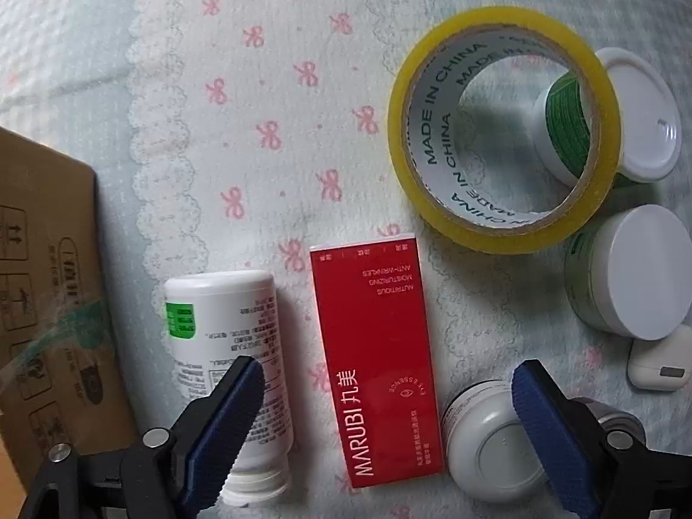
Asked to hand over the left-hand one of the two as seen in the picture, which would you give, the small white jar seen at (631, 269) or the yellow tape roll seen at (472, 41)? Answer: the yellow tape roll
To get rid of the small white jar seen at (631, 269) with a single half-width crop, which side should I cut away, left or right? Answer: right
